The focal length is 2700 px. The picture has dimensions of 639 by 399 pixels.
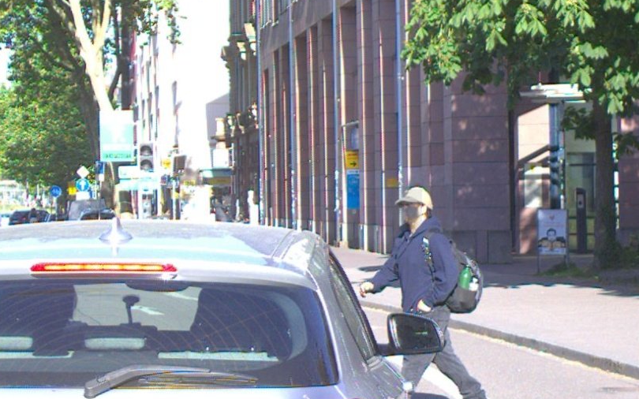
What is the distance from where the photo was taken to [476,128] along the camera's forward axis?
60.3 metres

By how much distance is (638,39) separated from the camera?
134 feet

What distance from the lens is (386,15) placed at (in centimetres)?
7691

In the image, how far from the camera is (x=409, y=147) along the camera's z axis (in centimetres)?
7321

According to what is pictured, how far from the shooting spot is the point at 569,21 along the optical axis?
38.7 metres

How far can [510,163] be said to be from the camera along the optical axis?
197ft

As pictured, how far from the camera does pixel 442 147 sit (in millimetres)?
67657

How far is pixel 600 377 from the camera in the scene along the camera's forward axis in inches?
926
